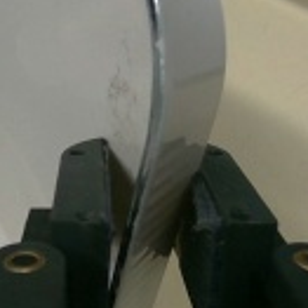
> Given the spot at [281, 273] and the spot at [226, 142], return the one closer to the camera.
spot at [281, 273]
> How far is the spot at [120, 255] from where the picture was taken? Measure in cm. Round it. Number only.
8
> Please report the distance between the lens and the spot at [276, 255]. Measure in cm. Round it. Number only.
7
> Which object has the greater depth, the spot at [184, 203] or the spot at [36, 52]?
spot at [36, 52]
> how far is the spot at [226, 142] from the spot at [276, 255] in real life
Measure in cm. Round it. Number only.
14
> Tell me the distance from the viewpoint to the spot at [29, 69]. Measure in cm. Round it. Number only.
15
